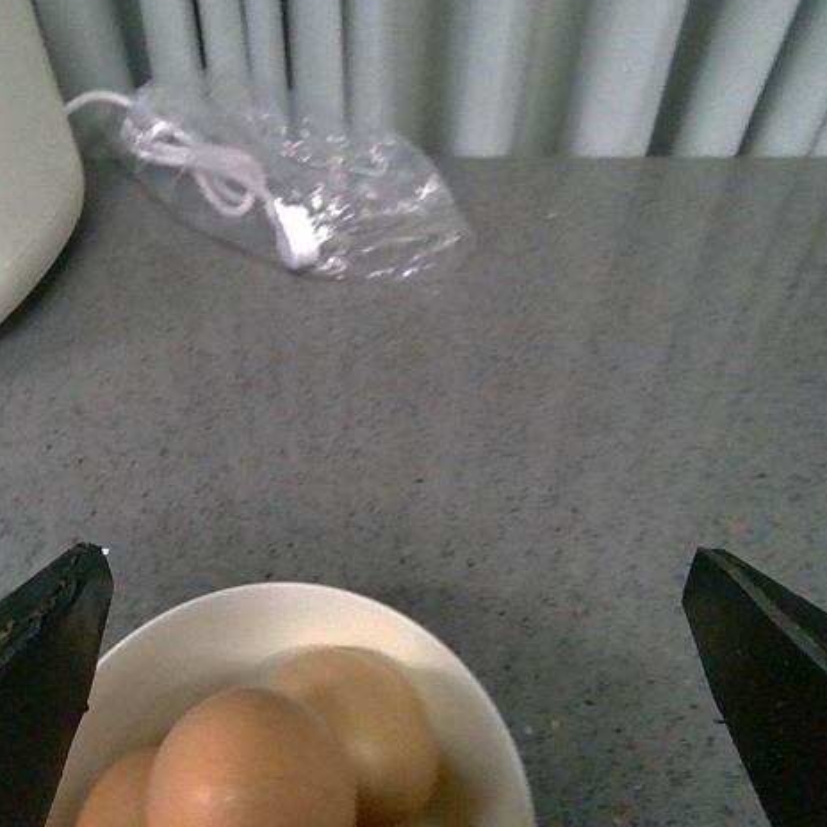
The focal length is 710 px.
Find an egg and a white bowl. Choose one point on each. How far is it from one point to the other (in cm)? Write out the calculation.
Egg: at (248, 760), depth ~ 13.1 cm
White bowl: at (216, 640), depth ~ 19.7 cm
Difference in the image plane ~ 1.6 cm
Depth difference = 19.7 - 13.1 = 6.6 cm
Straight-line distance = sqrt(difference in the image plane**2 + depth difference**2) = sqrt(1.6**2 + 6.6**2) = 6.8 cm
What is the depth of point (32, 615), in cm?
8.1
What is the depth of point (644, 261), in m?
0.41
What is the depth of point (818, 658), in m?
0.08
